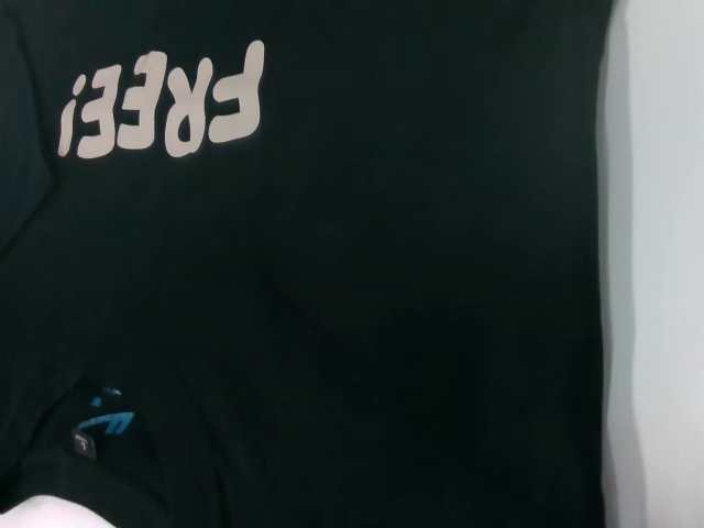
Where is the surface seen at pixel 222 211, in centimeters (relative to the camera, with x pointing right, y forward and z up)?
(-6.5, 31.7, 2.6)

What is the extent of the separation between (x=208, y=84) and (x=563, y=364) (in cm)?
22.6

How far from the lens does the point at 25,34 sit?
469 millimetres

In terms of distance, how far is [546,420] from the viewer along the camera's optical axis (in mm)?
210

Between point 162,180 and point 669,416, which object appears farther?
point 162,180

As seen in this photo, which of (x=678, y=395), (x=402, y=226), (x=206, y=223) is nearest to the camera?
(x=678, y=395)

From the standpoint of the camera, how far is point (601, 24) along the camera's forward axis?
218mm

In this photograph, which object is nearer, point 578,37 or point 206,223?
point 578,37

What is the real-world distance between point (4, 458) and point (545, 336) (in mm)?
333

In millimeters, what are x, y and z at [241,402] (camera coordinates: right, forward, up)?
(-50, 287, -59)

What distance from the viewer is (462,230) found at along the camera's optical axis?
237 mm

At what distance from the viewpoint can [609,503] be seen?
196 millimetres

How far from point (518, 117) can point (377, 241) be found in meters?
0.069

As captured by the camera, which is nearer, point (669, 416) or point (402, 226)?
point (669, 416)

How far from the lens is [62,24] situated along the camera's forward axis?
1.449 ft

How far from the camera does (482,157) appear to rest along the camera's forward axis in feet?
0.775

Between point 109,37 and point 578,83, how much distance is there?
0.979ft

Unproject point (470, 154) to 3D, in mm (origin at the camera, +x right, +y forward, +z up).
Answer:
(40, 240, 40)

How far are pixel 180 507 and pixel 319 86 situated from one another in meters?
0.195

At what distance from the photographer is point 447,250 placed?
0.240 m

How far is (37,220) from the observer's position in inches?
16.50

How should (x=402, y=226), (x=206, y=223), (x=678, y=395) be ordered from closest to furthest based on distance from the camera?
(x=678, y=395)
(x=402, y=226)
(x=206, y=223)

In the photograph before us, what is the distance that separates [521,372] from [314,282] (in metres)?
0.096
